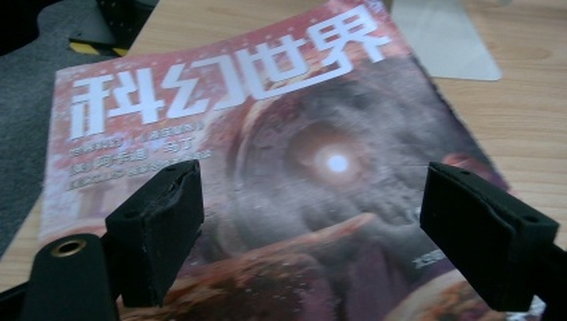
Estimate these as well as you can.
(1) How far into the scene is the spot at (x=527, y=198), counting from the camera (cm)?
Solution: 14.4 cm or so.
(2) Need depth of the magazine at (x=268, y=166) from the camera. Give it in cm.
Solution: That's 13.6 cm.
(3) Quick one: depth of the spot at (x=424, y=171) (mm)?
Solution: 134 mm or so.
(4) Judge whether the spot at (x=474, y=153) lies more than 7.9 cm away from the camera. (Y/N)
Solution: Y
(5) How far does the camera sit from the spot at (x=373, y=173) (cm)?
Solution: About 13.4 cm from the camera.
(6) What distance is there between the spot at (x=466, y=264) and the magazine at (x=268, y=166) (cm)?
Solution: Roughly 8.5 cm in a straight line.
